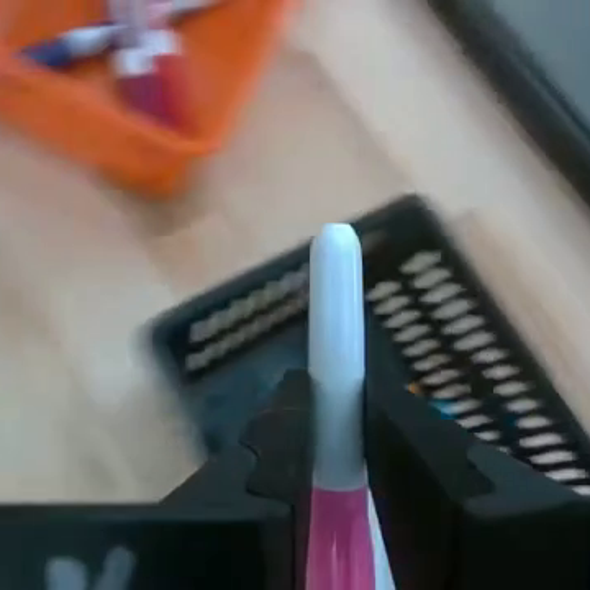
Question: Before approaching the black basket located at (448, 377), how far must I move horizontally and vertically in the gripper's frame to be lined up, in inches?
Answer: The in-plane displacement from the gripper axis to the black basket located at (448, 377) amounts to 2.0 in to the right and 1.7 in down.

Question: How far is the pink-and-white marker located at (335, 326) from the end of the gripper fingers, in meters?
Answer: approx 0.015 m

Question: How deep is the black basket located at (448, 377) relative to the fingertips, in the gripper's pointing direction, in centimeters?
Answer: The black basket located at (448, 377) is 8.6 cm ahead.

